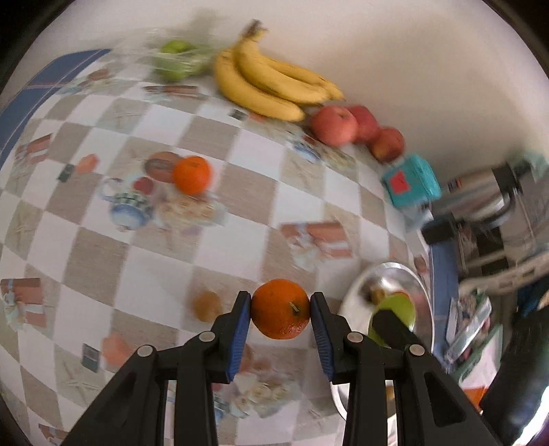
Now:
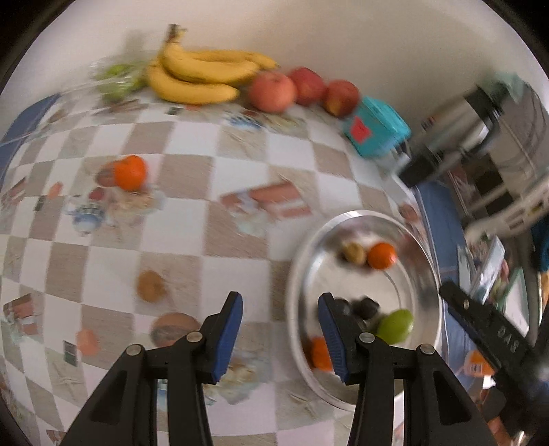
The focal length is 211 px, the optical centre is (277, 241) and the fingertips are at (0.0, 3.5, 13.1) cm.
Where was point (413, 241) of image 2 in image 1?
[423, 294]
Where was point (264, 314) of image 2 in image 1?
[303, 342]
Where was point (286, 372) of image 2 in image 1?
[312, 392]
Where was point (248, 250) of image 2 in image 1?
[299, 283]
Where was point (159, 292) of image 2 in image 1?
[212, 312]
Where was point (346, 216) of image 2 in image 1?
[384, 267]
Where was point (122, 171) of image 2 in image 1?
[185, 171]
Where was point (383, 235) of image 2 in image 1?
[401, 284]
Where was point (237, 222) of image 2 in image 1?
[293, 254]
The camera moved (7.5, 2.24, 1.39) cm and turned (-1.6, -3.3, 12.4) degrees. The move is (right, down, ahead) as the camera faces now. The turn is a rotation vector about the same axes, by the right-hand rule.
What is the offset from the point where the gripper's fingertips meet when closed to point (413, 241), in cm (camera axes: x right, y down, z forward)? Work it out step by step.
Same point in image 1: (423, 294)
Lens distortion: too large to triangulate
Depth by eye ≈ 25.0 cm
Right of the camera ≈ 18.8 cm
Down from the camera ≈ 0.0 cm
Offset = (right, down, depth) − fingertips = (18.8, 0.0, 25.0) − (0.0, 3.5, 13.1) = (18.8, -3.5, 11.9) cm
Would closing now pinch that exact spot? no
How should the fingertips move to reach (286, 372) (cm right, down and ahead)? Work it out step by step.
Same point in image 1: (312, 392)
Lens distortion: too large to triangulate
Depth by eye ≈ 17.7 cm
Right of the camera ≈ 0.8 cm
Down from the camera ≈ 12.8 cm
Offset = (right, down, depth) − fingertips = (0.8, 12.8, 17.7) − (0.0, 3.5, 13.1) = (0.8, 9.3, 4.6) cm
Would closing now pinch that exact spot? no
